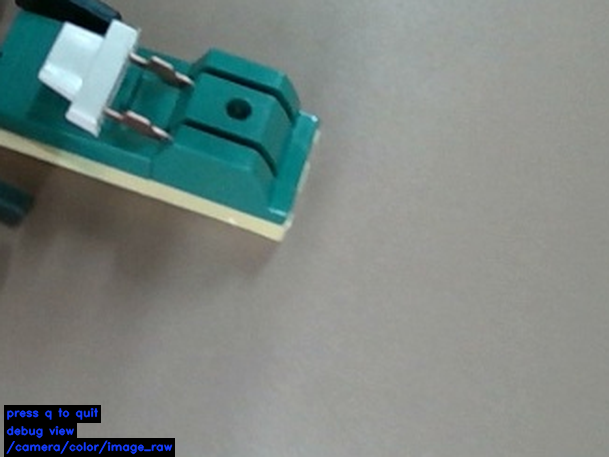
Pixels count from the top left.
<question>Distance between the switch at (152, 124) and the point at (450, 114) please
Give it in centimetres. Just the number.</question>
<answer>13.2</answer>
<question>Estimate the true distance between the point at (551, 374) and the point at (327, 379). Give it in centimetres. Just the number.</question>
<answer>8.7</answer>
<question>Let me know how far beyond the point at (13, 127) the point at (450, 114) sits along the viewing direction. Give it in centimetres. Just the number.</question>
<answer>6.3</answer>
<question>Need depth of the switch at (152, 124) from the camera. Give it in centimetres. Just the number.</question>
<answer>24.3</answer>
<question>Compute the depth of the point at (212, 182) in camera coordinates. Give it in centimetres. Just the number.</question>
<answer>24.6</answer>
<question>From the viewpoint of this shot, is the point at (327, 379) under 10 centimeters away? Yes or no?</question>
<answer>no</answer>
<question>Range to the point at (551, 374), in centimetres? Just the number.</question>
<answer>28.1</answer>
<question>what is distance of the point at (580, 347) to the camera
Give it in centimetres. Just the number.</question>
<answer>28.7</answer>
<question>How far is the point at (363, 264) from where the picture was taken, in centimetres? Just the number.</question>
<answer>28.0</answer>
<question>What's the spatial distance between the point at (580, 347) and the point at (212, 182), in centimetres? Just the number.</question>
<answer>15.6</answer>
